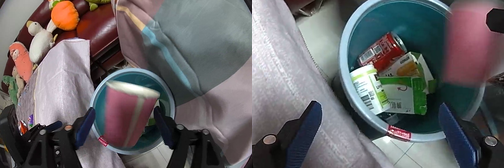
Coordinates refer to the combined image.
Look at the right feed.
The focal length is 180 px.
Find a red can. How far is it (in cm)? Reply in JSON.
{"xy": [384, 51], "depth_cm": 35.2}
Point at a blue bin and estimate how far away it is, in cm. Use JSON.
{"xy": [346, 54], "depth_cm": 22.2}
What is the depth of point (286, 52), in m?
0.159
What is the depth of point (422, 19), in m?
0.332
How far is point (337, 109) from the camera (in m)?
0.173
